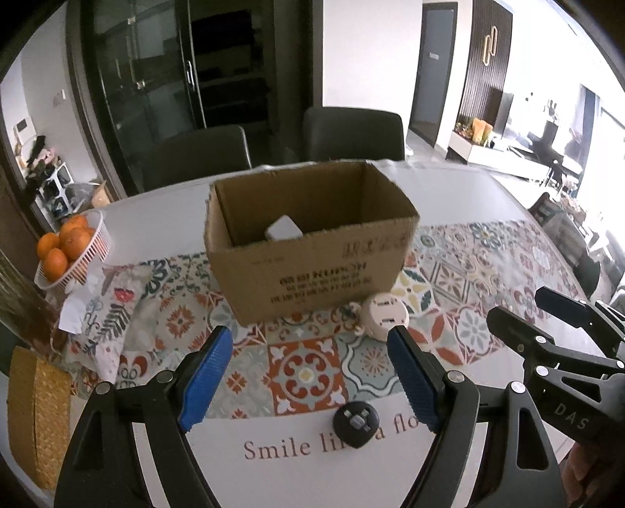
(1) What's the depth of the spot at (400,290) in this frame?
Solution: 36.7 cm
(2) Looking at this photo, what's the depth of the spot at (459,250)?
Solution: 42.3 cm
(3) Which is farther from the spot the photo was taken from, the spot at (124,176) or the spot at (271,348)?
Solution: The spot at (124,176)
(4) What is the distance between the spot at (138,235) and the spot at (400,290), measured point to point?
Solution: 57.4 cm
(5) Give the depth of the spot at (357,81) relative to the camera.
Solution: 108.1 cm
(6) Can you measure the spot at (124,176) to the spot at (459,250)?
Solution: 201.9 cm
